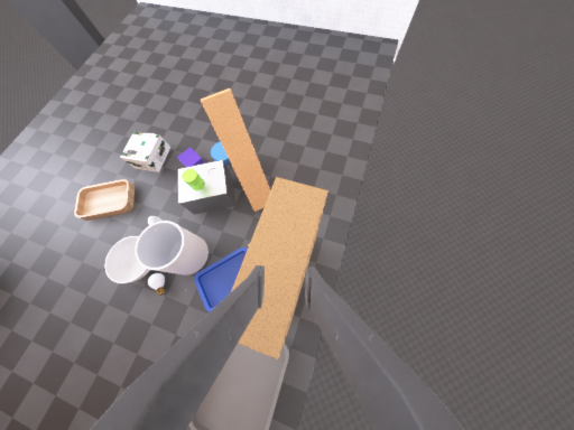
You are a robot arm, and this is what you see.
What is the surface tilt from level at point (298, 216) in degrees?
About 0°.
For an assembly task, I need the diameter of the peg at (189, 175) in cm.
About 3cm.
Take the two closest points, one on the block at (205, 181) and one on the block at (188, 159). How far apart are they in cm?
About 3cm.
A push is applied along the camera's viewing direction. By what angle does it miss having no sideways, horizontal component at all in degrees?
About 20°.
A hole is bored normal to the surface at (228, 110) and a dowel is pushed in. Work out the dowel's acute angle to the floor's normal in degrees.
About 59°.
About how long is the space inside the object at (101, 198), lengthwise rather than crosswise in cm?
About 10cm.
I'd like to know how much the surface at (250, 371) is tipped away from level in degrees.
About 0°.
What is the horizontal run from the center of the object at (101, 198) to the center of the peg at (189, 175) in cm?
About 23cm.
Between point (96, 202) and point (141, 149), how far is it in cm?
About 16cm.
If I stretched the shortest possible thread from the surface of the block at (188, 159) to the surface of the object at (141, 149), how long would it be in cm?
About 4cm.
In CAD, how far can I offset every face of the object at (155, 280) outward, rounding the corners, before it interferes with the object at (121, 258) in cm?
About 1cm.
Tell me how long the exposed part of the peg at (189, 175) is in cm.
About 3cm.
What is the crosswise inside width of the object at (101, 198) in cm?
About 7cm.
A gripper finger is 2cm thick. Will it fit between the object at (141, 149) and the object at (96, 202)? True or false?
True.
